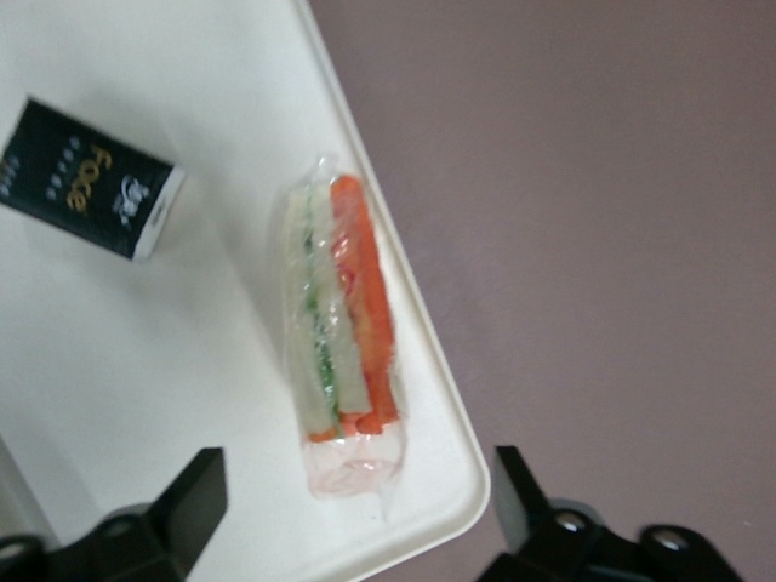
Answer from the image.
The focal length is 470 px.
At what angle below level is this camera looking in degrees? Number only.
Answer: 81
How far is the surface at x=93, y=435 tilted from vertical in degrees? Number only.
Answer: 90
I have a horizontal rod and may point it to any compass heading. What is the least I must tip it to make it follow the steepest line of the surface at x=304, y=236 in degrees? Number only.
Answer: 54
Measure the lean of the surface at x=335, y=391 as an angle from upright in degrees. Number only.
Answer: 59
